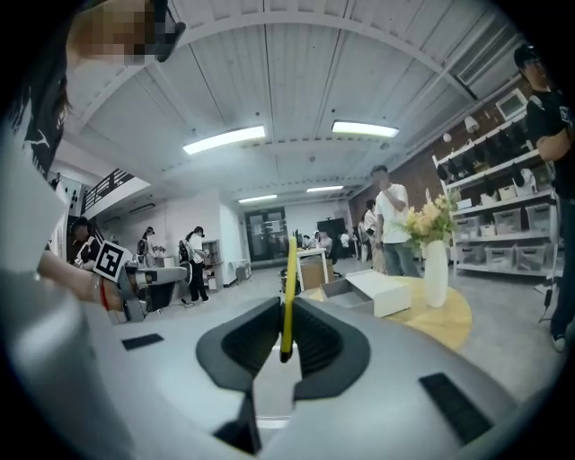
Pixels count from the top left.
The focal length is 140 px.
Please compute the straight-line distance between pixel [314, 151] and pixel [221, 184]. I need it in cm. Just about 277cm.
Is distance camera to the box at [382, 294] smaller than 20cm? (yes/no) no
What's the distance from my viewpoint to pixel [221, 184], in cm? Estimated at 364cm.
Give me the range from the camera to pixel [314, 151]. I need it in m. 2.84m, roughly.
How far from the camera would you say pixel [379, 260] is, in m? About 2.32m from the camera.
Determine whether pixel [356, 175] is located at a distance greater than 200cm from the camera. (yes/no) yes
